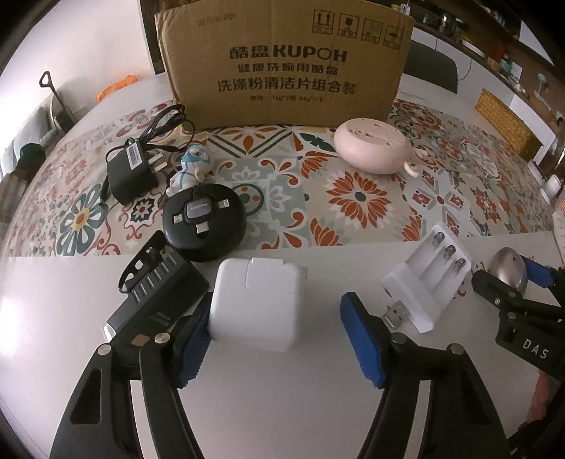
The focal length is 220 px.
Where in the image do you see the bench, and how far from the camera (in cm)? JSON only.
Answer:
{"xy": [283, 406], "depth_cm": 9.3}

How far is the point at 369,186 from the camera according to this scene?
0.171m

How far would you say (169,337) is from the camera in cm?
7.1

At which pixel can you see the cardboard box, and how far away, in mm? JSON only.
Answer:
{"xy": [283, 63], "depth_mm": 144}

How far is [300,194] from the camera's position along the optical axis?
16.5 centimetres

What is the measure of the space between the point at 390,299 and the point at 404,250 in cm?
4.0

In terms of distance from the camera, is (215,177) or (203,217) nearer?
(203,217)

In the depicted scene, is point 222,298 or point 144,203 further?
point 144,203

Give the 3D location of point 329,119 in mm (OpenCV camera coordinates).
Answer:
(52, -127, 200)

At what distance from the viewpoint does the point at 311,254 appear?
13.9 cm

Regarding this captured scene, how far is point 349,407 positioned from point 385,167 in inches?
6.64

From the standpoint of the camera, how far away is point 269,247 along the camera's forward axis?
0.142 meters

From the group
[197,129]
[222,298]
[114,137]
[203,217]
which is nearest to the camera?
[222,298]

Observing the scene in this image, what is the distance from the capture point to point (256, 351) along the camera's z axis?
11.0 cm

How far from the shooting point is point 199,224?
12.0cm

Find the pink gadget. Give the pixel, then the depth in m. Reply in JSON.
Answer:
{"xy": [374, 146], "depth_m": 0.146}

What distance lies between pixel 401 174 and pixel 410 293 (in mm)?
128

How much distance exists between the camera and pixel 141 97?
1.047ft

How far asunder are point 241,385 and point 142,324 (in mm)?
63

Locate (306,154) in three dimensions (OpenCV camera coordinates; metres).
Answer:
(0.024, -0.079, 0.190)

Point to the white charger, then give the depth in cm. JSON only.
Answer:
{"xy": [256, 303], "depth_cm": 9.5}
